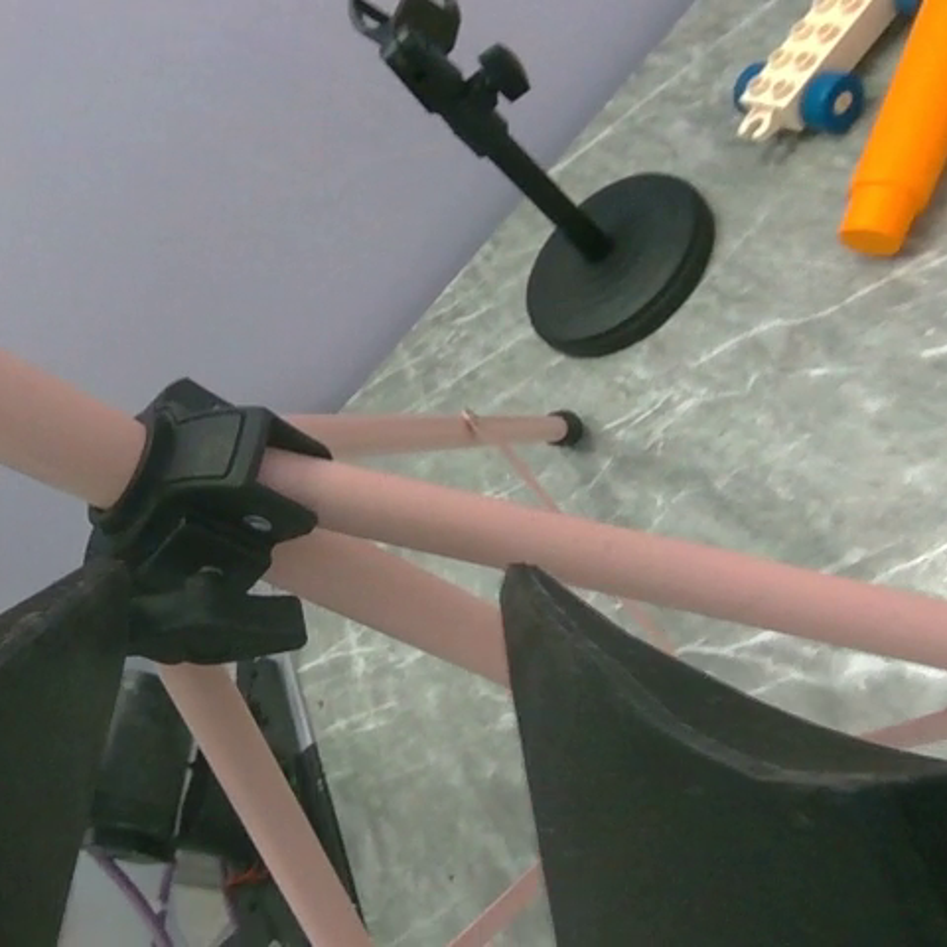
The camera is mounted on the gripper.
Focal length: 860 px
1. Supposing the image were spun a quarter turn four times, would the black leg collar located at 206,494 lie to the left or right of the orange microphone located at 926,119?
left
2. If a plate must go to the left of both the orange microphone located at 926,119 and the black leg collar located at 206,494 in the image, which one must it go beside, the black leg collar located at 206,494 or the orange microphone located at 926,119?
the black leg collar
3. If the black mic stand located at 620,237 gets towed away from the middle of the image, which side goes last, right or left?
left
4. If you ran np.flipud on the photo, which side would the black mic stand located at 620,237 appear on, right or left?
right
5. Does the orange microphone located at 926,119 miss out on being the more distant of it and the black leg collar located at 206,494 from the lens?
no
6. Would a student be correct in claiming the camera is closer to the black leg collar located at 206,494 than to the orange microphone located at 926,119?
yes
